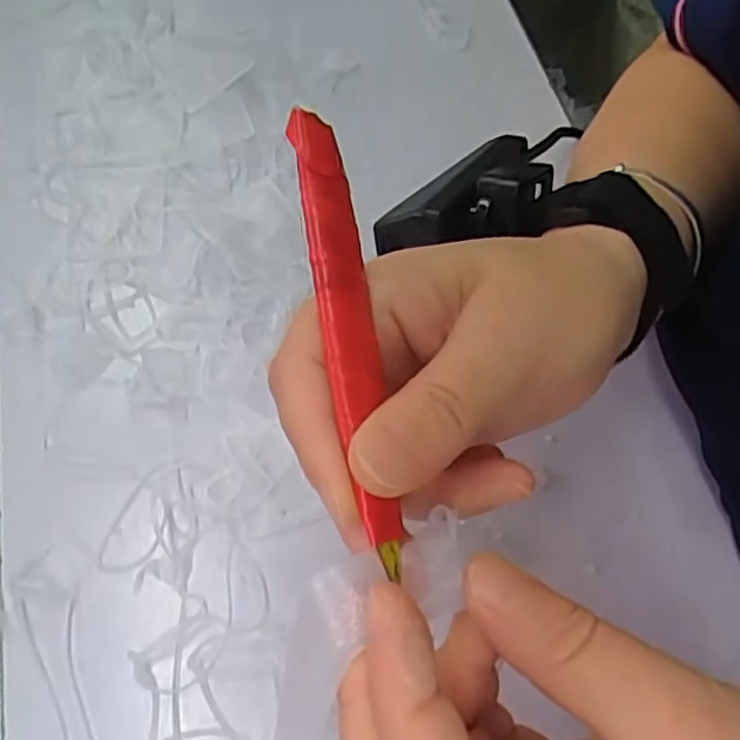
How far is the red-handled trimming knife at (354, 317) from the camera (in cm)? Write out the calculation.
Edge pixels: (309, 112), (393, 581)
Real size across the line of sight ≈ 11.4 cm
Size in pixels = √((393 − 309)² + (581 − 112)²) = 476 px
Focal length ≈ 690 px
Depth = focal length × real size ÷ size in pixels = 690 × 11.4 ÷ 476 = 16.5 cm
